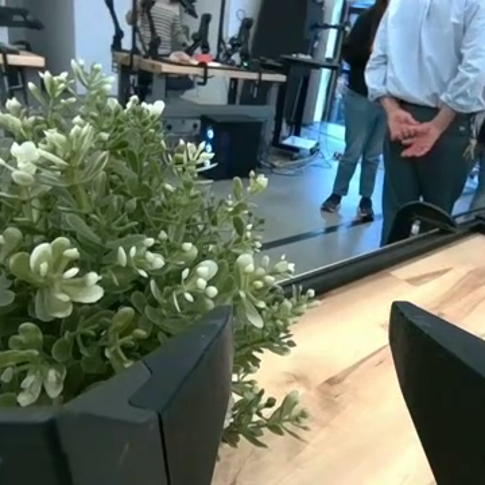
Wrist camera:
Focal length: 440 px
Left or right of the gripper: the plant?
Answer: left
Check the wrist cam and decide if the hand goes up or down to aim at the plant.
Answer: up
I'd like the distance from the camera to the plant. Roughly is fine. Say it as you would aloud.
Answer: ten centimetres
